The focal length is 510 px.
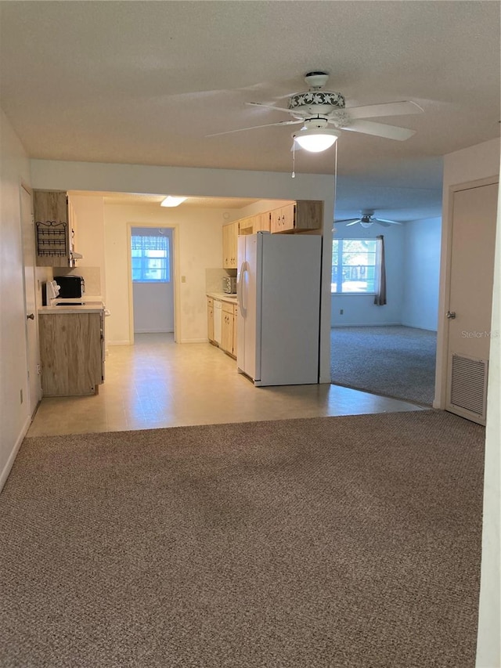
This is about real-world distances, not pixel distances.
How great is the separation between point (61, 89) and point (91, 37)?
810 mm

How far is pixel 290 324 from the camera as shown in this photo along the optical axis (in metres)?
6.02

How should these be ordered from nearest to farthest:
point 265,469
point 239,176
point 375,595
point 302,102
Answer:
point 375,595, point 302,102, point 265,469, point 239,176

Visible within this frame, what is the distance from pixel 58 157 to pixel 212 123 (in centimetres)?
210

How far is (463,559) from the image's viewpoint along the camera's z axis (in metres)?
2.42

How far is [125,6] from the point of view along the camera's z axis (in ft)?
6.84

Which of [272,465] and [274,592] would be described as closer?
[274,592]

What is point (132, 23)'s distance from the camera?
222cm

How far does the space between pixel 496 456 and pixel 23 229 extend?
448 cm

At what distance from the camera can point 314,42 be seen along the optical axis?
7.88 ft

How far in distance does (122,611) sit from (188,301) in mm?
7347

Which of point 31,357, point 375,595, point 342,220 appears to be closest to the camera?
point 375,595

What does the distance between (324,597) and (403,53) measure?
8.44 feet

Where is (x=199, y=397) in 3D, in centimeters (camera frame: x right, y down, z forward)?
(-55, 68, 548)

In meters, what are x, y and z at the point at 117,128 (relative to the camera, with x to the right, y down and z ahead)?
(-1.03, -1.58, 3.93)

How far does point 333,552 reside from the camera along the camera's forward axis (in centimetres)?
249

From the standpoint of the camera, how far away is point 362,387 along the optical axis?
5973mm

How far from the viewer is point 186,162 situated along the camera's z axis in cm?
524

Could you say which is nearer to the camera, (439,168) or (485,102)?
(485,102)

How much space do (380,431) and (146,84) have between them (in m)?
3.16

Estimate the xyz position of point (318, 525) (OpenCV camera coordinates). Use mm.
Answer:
(370, 1032, 2750)

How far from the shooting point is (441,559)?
2.43 meters
